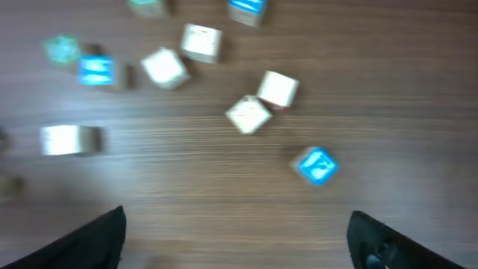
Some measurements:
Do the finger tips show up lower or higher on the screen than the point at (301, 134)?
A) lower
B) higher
A) lower
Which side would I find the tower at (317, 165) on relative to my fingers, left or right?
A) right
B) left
A) right
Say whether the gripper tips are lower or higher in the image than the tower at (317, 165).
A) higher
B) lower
B) lower
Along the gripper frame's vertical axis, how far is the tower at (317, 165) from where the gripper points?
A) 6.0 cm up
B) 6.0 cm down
B) 6.0 cm down
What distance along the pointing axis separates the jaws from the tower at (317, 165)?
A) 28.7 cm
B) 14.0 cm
B) 14.0 cm
